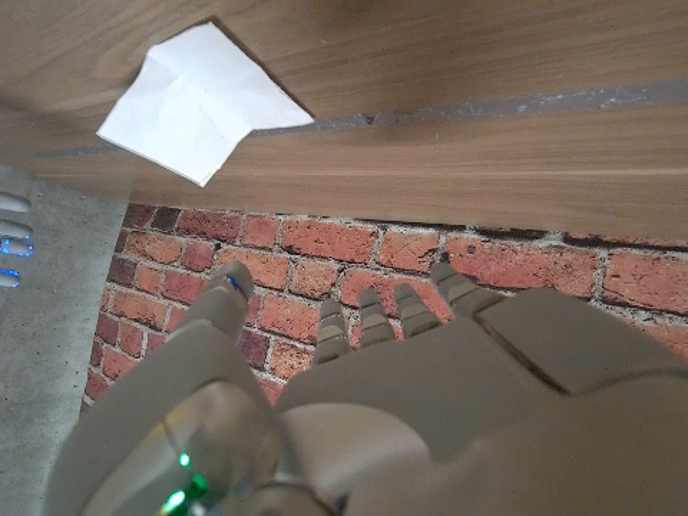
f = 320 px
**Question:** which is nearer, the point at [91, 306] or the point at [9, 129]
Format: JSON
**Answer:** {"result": "point at [9, 129]"}

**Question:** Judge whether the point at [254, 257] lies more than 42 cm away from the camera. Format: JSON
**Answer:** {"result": true}

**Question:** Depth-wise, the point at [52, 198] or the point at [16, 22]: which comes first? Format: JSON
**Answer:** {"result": "point at [16, 22]"}

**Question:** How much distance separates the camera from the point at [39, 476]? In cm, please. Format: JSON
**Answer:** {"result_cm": 71.4}

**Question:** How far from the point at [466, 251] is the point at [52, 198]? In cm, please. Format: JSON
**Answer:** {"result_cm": 89.1}

